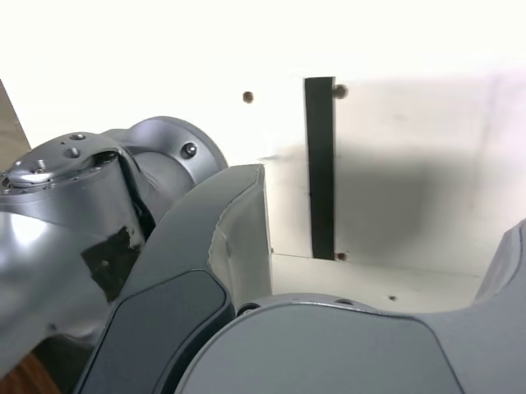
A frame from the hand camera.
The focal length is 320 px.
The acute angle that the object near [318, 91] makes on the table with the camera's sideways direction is 84°.
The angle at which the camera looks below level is 57°.
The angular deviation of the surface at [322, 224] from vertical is 90°.
